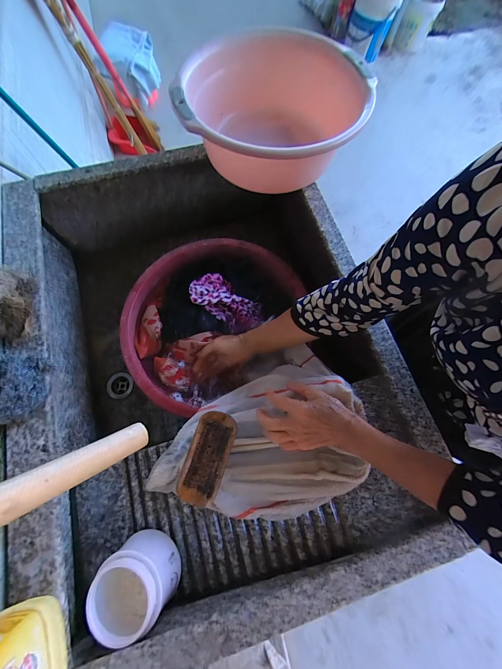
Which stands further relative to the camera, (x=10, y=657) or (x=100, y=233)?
(x=100, y=233)

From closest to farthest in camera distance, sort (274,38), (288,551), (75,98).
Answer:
1. (288,551)
2. (274,38)
3. (75,98)

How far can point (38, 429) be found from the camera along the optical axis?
0.36 metres

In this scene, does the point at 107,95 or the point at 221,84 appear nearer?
the point at 221,84

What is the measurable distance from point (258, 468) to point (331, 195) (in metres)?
1.47

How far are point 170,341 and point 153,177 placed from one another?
349mm

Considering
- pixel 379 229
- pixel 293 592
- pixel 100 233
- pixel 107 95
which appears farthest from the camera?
pixel 379 229

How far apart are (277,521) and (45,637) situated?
28.0cm

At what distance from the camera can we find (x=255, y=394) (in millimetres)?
473

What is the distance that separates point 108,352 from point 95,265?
23.7 cm

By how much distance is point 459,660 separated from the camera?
88.2 cm

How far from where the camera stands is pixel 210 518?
399mm

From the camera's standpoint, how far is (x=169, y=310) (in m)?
0.53

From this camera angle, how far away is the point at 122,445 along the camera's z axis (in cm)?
21.9

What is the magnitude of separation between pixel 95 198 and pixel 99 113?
1116 mm

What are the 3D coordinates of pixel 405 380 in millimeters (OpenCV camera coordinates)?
(236, 71, 391)

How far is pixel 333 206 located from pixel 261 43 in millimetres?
1113

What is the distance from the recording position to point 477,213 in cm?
17.9

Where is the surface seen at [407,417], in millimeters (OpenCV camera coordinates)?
(231, 122, 378)

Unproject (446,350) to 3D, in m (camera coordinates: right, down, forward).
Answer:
(0.210, 0.017, 0.274)

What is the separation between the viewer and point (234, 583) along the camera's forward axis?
0.37m

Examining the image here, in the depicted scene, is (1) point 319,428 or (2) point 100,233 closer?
(1) point 319,428

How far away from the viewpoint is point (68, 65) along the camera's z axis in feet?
3.32
